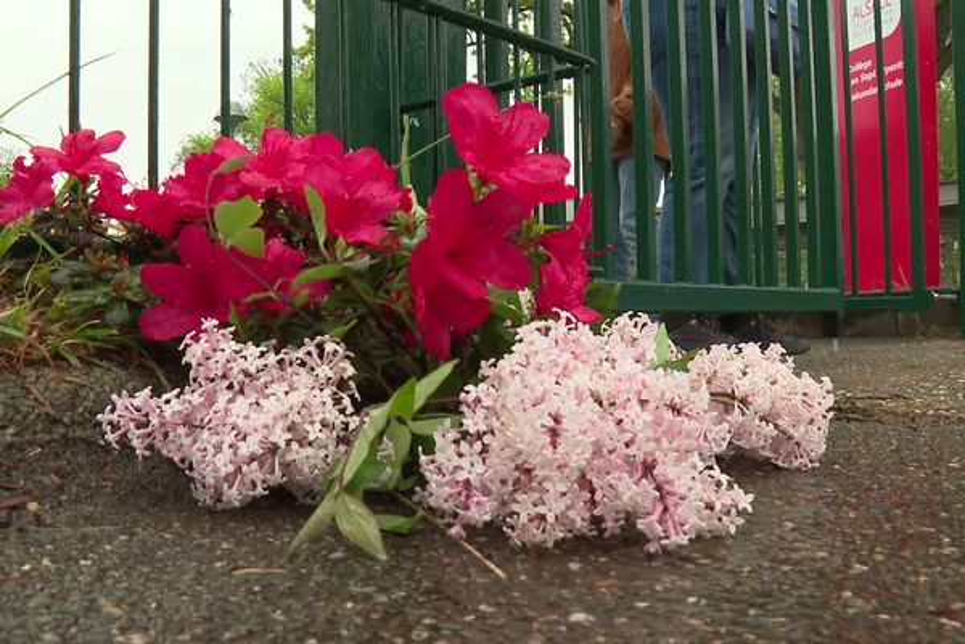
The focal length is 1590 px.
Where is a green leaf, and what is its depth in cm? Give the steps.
Pixel: (398, 451)
Opposite edges: (393, 488), (399, 422)
Span in the image = sqrt((399 - 393)^2 + (488 - 422)^2) = 66 px
Physical span ≈ 2.4 cm
Depth = focal length * physical span / span in the image = 1590 * 2.4 / 66 = 57.8 cm
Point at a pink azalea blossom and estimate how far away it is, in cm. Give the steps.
Pixel: (464, 260)
Opposite edges: (435, 355), (491, 192)
Span in the image = sqrt((491 - 435)^2 + (355 - 192)^2) = 172 px
Physical span ≈ 6.6 cm
Depth = focal length * physical span / span in the image = 1590 * 6.6 / 172 = 61.0 cm
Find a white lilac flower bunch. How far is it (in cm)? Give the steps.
Pixel: (586, 441)
Opposite edges: (438, 438), (721, 448)
Span in the image = sqrt((721 - 438)^2 + (448 - 438)^2) = 283 px
Physical span ≈ 10.3 cm
Depth = focal length * physical span / span in the image = 1590 * 10.3 / 283 = 57.9 cm
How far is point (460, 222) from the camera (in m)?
0.604
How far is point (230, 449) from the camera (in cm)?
60.3
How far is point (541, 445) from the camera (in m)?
0.567
